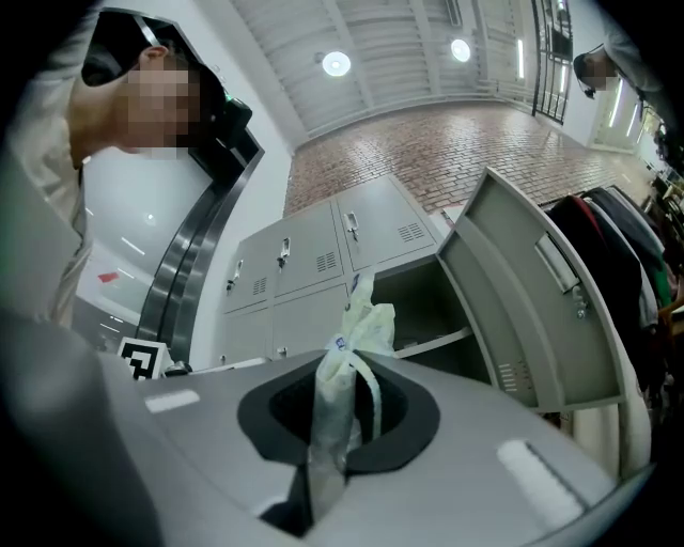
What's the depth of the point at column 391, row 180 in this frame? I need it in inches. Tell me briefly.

The point at column 391, row 180 has a depth from the camera of 24.8in.

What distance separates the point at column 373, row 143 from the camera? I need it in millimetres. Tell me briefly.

In camera coordinates, the point at column 373, row 143 has a depth of 1771mm.

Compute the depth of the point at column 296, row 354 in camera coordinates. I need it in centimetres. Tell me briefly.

Looking through the camera, the point at column 296, row 354 is about 40.5cm away.

